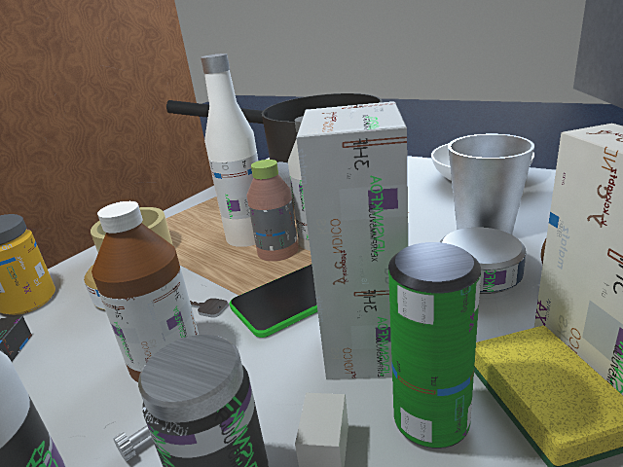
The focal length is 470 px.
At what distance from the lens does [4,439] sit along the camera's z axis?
210 mm

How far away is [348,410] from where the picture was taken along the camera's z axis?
1.152 ft

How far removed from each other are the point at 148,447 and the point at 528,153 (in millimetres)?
448

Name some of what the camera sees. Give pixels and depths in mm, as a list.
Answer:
- can (433, 341): 269 mm
- bottle (272, 213): 534 mm
- box (354, 229): 316 mm

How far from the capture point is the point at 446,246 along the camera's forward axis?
0.287 metres

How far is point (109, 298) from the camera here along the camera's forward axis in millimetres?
360

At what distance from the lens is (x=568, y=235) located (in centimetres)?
33.2

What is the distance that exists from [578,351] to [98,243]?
0.514 metres

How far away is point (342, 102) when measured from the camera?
857mm

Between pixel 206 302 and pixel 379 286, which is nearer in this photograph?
pixel 379 286

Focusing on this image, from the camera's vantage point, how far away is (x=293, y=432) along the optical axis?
1.111 ft

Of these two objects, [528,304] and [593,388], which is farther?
[528,304]

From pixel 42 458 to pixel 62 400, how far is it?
0.180 m

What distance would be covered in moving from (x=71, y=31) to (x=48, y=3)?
0.182ft

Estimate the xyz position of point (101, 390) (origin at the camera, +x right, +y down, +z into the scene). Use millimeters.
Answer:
(-179, 134, 398)

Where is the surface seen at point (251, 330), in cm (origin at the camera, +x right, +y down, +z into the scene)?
(-5.7, 9.2, 44.2)

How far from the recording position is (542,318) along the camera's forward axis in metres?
0.382

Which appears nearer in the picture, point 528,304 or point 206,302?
point 528,304
